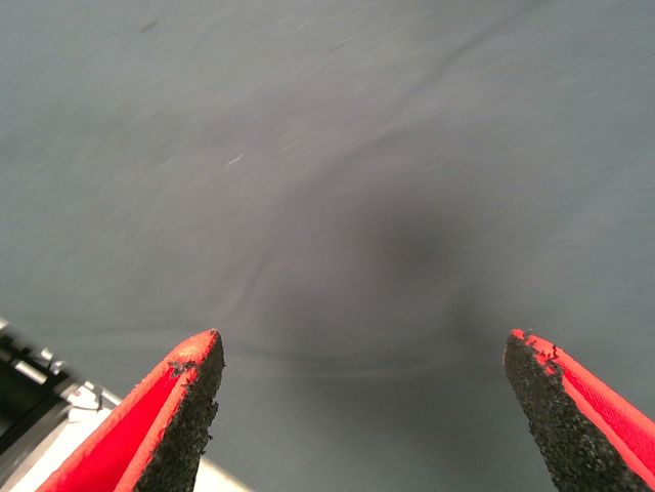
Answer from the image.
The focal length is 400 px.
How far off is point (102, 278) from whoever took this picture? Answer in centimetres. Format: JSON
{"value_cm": 17.3}
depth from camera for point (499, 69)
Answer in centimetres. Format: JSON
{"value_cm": 13.6}
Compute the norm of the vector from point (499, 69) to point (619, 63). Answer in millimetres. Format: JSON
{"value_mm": 39}
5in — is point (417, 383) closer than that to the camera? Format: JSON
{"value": false}
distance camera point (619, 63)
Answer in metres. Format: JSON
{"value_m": 0.132}
